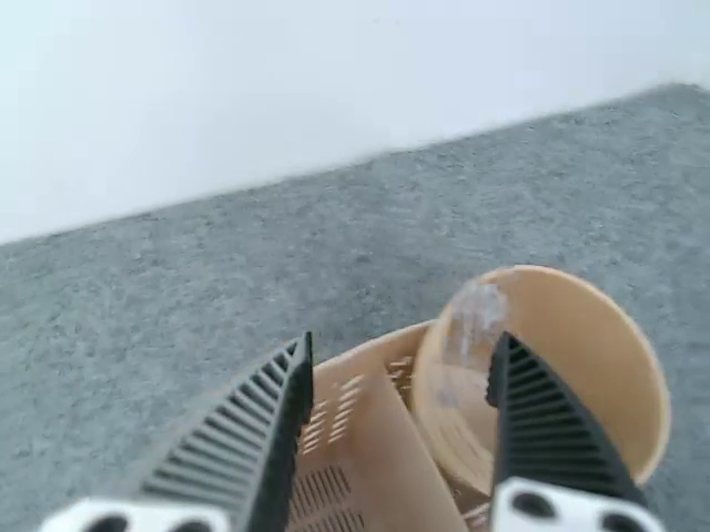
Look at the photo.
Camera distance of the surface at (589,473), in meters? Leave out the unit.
0.082
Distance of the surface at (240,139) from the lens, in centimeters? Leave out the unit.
39.1
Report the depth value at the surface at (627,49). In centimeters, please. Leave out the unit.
50.2
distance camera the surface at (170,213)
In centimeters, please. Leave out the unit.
40.6
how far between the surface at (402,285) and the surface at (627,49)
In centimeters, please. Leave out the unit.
34.8
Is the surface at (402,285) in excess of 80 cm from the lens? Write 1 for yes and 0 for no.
0
